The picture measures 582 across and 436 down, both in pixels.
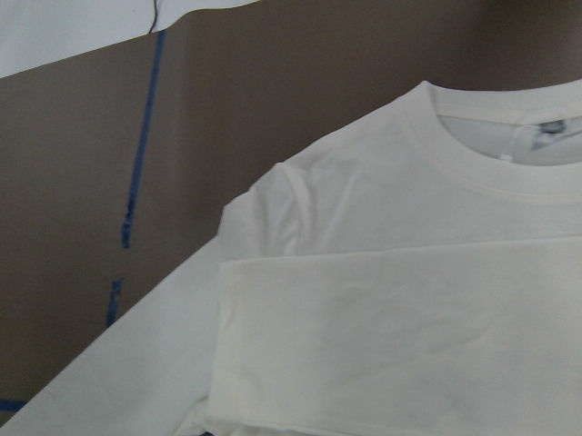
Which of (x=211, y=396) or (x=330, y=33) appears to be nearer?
(x=211, y=396)

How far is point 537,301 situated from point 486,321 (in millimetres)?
32

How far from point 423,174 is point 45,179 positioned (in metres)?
0.403

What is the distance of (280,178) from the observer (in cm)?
35.3

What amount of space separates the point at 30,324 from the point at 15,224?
121 mm

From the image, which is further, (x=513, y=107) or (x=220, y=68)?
(x=220, y=68)

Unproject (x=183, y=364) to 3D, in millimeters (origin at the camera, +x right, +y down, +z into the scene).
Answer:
(-86, 117, 333)

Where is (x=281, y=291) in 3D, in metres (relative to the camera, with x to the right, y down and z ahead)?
(-0.008, 0.057, 0.321)

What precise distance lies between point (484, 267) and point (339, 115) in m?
0.165

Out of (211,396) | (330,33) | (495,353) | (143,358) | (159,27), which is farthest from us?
(159,27)

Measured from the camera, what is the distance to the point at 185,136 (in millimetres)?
409

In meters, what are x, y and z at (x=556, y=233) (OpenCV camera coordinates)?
(0.167, 0.011, 0.265)

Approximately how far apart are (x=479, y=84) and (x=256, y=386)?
0.279 m

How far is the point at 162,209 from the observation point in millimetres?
391

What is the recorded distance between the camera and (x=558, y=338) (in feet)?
0.811

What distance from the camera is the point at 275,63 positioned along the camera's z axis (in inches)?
15.63

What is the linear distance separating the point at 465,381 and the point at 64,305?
352mm

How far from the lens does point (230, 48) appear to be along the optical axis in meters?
0.425

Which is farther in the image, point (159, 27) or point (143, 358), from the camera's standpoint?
point (159, 27)

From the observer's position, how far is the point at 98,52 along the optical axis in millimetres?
506

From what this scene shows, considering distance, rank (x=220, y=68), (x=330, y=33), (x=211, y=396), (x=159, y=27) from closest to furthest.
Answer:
(x=211, y=396), (x=330, y=33), (x=220, y=68), (x=159, y=27)

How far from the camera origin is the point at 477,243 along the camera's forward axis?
11.04 inches

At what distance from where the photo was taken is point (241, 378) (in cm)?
31.1
